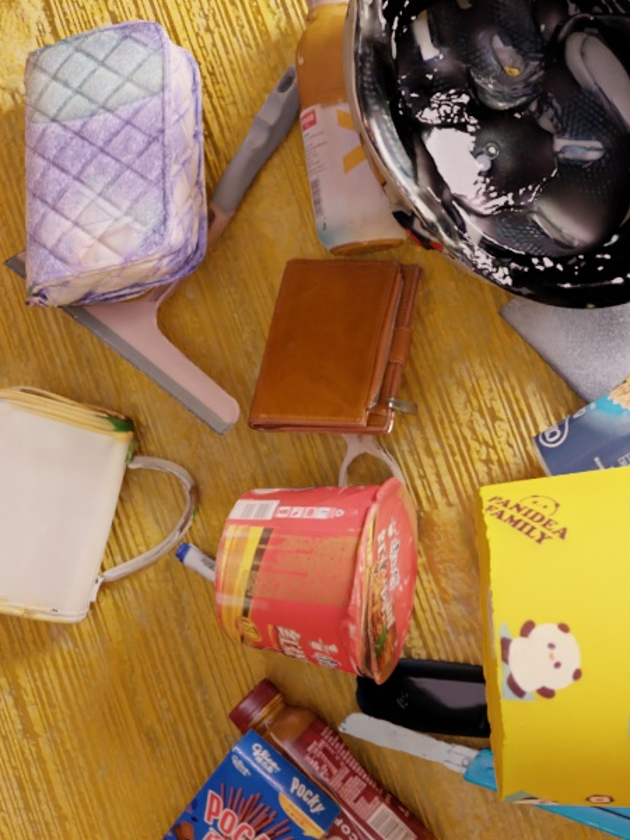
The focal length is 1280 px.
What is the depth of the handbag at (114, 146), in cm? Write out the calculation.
Opposite edges: (116, 24), (114, 301)
Physical span ≈ 19.9 cm
Span in the image = √((116 − 114)² + (301 − 24)²) = 277 px
Depth = focal length × physical span ÷ span in the image = 1280 × 19.9 ÷ 277 = 92.0 cm
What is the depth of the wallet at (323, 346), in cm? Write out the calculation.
Opposite edges: (334, 257), (333, 434)
Physical span ≈ 12.3 cm
Span in the image = √((334 − 333)² + (434 − 257)²) = 177 px
Depth = focal length × physical span ÷ span in the image = 1280 × 12.3 ÷ 177 = 88.9 cm
